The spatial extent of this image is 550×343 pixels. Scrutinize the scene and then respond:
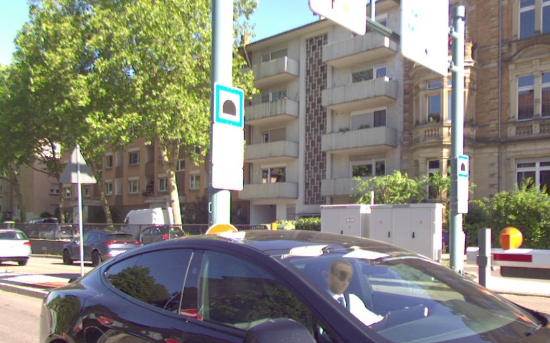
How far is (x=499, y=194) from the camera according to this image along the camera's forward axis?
73.8 feet

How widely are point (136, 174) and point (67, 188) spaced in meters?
15.9

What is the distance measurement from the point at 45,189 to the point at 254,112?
4375cm

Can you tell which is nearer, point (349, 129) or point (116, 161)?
point (349, 129)

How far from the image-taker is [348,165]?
32.9m

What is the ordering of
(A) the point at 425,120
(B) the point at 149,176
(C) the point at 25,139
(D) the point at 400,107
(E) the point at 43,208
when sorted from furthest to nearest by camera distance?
(E) the point at 43,208 → (B) the point at 149,176 → (C) the point at 25,139 → (D) the point at 400,107 → (A) the point at 425,120

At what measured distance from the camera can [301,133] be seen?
35643 mm

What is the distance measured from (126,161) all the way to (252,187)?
20.3m

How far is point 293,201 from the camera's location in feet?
118

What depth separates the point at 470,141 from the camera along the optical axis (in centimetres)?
2607

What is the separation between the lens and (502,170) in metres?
26.0

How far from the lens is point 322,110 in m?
34.8

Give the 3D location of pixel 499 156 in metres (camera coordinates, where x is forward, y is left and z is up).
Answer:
(26.21, -11.48, 0.72)

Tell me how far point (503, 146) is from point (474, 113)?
7.23 ft

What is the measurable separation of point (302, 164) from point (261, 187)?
3.30 meters

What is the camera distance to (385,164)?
30895mm

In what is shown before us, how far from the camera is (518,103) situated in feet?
85.8

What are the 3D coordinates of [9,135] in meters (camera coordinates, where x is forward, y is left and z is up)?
(39.69, 19.65, 2.49)

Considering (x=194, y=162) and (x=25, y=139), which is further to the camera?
(x=194, y=162)

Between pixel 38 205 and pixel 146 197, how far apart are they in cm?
3041

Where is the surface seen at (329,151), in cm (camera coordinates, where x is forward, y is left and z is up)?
(3379, -357, 123)

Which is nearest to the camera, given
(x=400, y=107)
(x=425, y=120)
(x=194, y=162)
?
(x=425, y=120)
